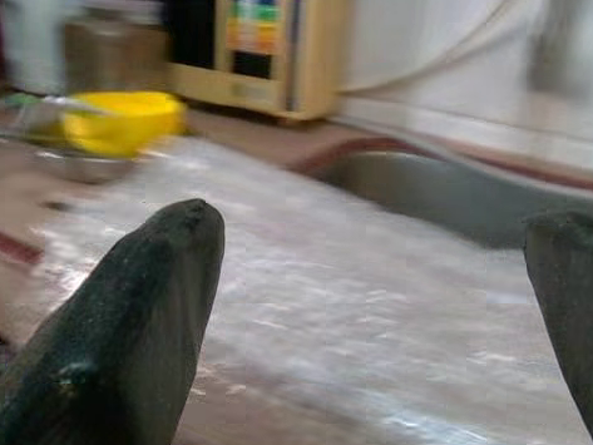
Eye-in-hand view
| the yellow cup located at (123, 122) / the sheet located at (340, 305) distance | 11.9 inches |
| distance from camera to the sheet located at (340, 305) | 10.5 inches |
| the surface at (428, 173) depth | 26.5 inches |
